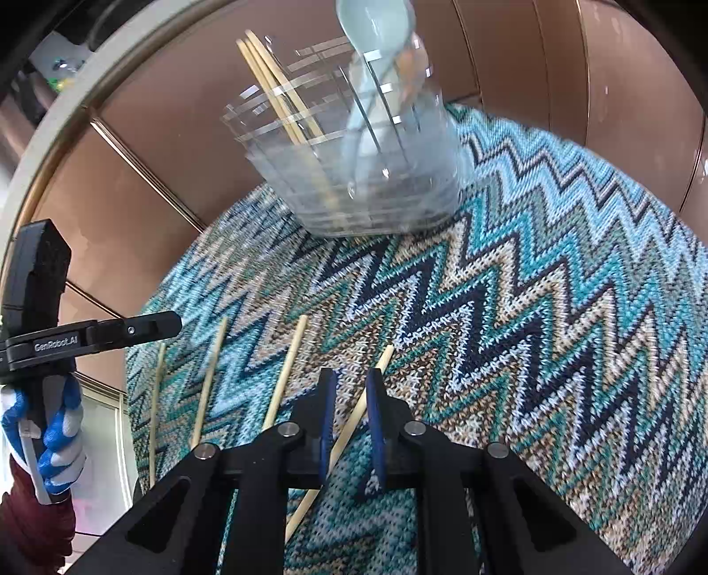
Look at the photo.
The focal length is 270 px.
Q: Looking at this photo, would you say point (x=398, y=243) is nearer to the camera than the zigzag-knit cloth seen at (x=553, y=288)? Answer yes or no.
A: no
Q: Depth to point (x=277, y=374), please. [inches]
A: 7.2 inches
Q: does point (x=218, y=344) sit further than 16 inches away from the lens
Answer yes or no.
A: no
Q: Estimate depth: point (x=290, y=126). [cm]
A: 13.5 centimeters
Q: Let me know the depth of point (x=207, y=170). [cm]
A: 31.5 centimeters
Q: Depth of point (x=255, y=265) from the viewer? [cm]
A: 25.3 centimeters
